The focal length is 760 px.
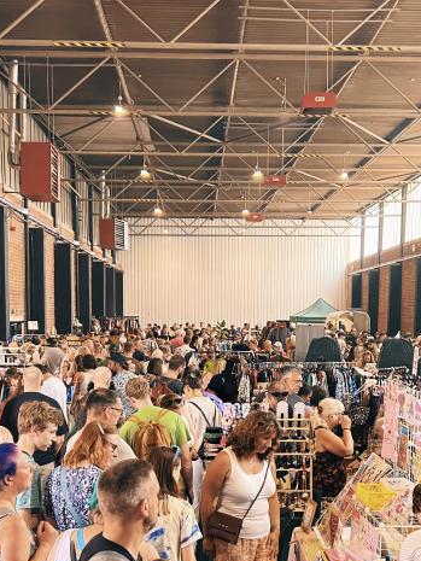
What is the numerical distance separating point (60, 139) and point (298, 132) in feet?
21.7

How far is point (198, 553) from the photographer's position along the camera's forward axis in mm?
5675

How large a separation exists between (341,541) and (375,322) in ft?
100

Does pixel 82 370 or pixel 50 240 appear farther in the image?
pixel 50 240

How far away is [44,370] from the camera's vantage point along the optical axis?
801cm

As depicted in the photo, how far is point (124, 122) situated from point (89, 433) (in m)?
16.3

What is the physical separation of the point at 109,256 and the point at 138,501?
30.8 meters

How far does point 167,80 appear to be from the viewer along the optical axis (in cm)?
1696

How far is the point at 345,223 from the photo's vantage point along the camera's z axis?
39288 mm

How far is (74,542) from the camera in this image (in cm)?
294

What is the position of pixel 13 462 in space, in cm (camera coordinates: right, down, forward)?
(-81, 75, 310)

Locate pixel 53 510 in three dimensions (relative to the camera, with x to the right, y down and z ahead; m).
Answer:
(-0.85, 1.25, 4.06)

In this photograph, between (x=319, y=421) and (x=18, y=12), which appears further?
(x=18, y=12)

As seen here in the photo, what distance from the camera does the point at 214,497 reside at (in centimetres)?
435

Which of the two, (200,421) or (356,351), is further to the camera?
(356,351)

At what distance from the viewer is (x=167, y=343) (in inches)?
727

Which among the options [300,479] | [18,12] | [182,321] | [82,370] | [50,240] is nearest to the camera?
[300,479]

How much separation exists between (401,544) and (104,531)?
197 centimetres

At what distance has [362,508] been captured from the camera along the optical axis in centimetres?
450

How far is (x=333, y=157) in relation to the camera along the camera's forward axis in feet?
79.1

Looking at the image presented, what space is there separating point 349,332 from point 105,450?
17.2 m

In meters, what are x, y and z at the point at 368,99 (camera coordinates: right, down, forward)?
(3.74, -4.22, 18.53)

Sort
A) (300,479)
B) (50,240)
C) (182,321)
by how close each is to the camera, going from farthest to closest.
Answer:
(182,321) → (50,240) → (300,479)
